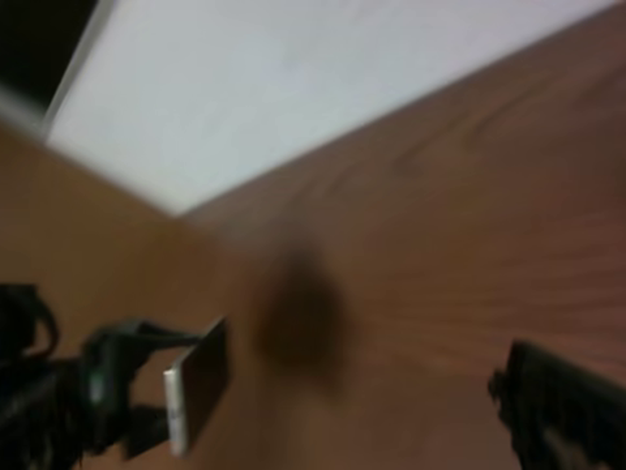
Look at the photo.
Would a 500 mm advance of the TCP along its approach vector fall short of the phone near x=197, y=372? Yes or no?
no
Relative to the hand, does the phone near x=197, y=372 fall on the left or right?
left
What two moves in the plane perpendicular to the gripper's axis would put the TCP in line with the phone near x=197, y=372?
67 mm to the left, 180 mm down
